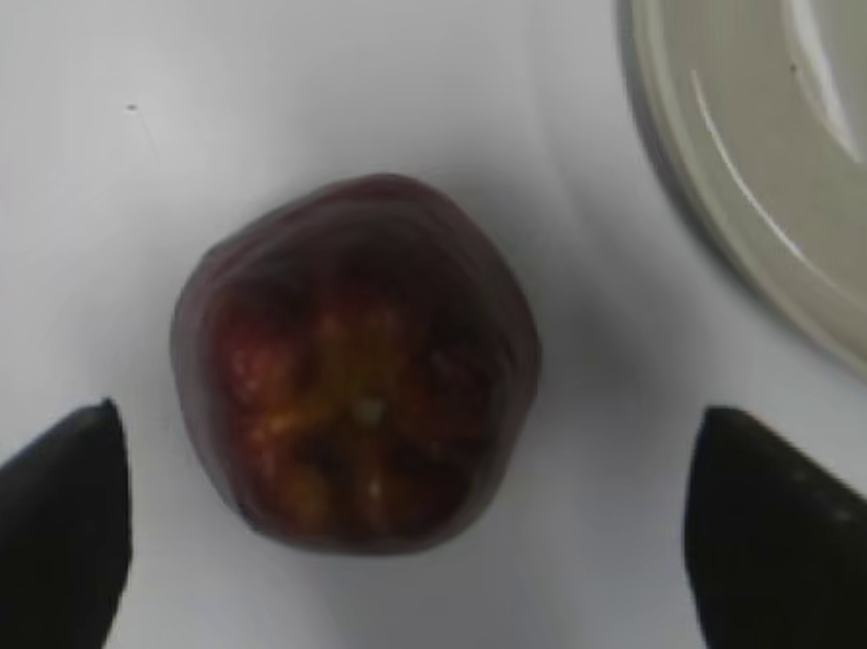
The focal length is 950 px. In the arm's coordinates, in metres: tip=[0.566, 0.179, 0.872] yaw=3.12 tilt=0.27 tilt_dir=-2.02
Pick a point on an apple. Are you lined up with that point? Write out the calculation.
Apple: at (357, 361)
Going straight down, the gripper lands at: (379, 401)
Error right in the picture ≈ -0.003 m
Error up in the picture ≈ 0.006 m
Picture right, in the arm's axes = (cos(yaw), sin(yaw)) = (cos(3.12), sin(3.12)) = (-1.000, 0.022)
Picture up, in the arm's axes = (-sin(yaw), cos(yaw)) = (-0.022, -1.000)
Move = error right × picture right + error up × picture up = -0.003 × (-1.000, 0.022) + 0.006 × (-0.022, -1.000) = (0.003, -0.006) m
Target = tip + move = (0.566, 0.179) + (0.003, -0.006) = (0.569, 0.173) m
Length of the move = √(0.003² + (-0.006)²) = 0.007 m
Lined up (within 0.02 m)? 0.007 < 0.02, so yes
